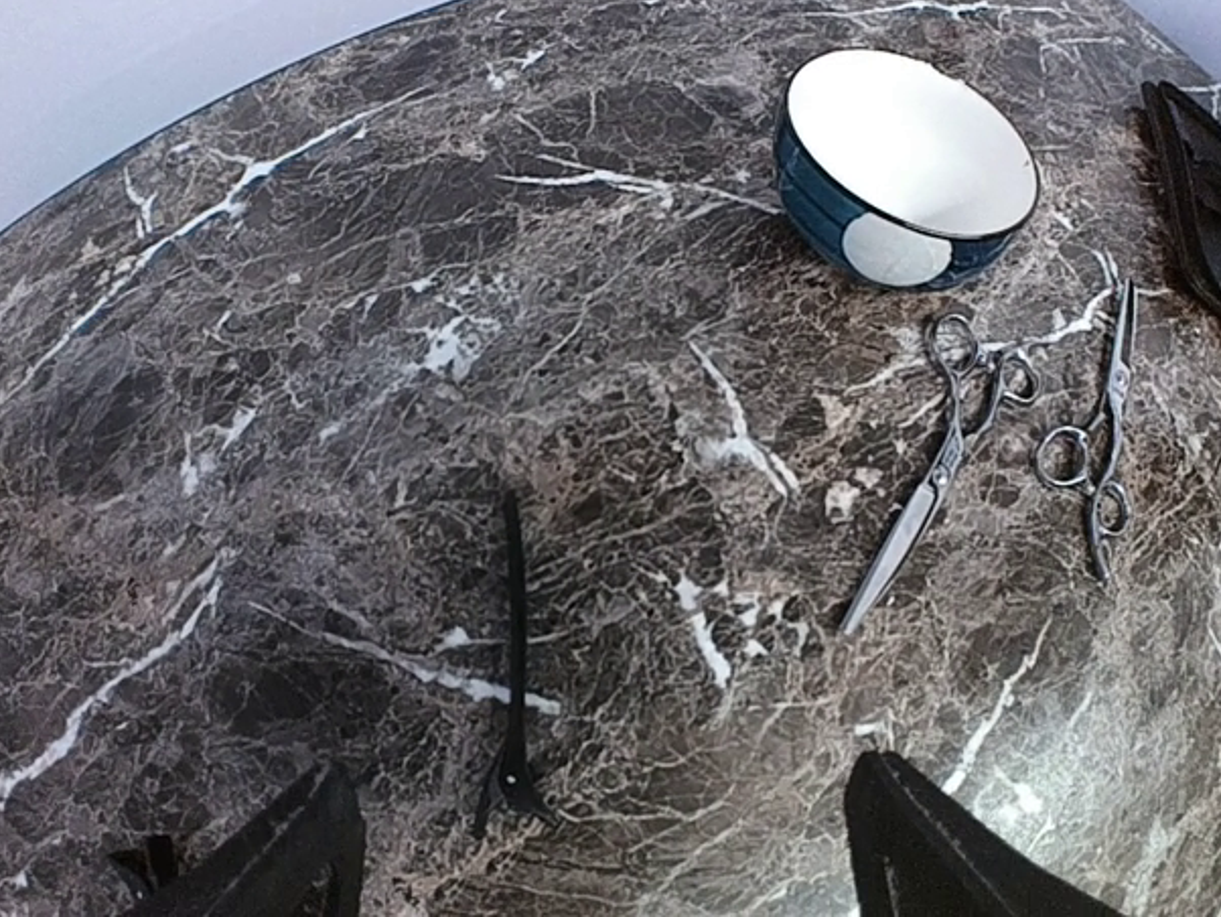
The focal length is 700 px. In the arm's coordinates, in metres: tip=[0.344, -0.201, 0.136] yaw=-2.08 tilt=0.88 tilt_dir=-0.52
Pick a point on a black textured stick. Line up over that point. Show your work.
Black textured stick: at (508, 784)
Spot straight below the gripper: (598, 775)
Offset right in the picture ~ -0.028 m
Offset up in the picture ~ -0.003 m
Picture right, in the arm's axes = (cos(yaw), sin(yaw)) = (cos(-2.08), sin(-2.08)) = (-0.487, -0.873)
Picture up, in the arm's axes = (-sin(yaw), cos(yaw)) = (0.873, -0.487)
Move = offset right * picture right + offset up * picture up = -0.028 * (-0.487, -0.873) + (-0.003) * (0.873, -0.487) = (0.011, 0.026) m
Goal = tip + move = (0.344, -0.201) + (0.011, 0.026) = (0.355, -0.175) m
Length of the move = sqrt(0.011**2 + 0.026**2) = 0.028 m
Lined up before the move (within 0.02 m)? 0.028 >= 0.02, so no
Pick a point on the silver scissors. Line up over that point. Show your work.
Silver scissors: at (1106, 496)
Spot straight below the gripper: (598, 775)
Offset right in the picture ~ 0.218 m
Offset up in the picture ~ 0.087 m
Picture right, in the arm's axes = (cos(yaw), sin(yaw)) = (cos(-2.08), sin(-2.08)) = (-0.487, -0.873)
Picture up, in the arm's axes = (-sin(yaw), cos(yaw)) = (0.873, -0.487)
Move = offset right * picture right + offset up * picture up = 0.218 * (-0.487, -0.873) + 0.087 * (0.873, -0.487) = (-0.030, -0.233) m
Goal = tip + move = (0.344, -0.201) + (-0.030, -0.233) = (0.314, -0.434) m
Length of the move = sqrt((-0.030)**2 + (-0.233)**2) = 0.235 m
Lined up before the move (within 0.02 m)? 0.235 >= 0.02, so no
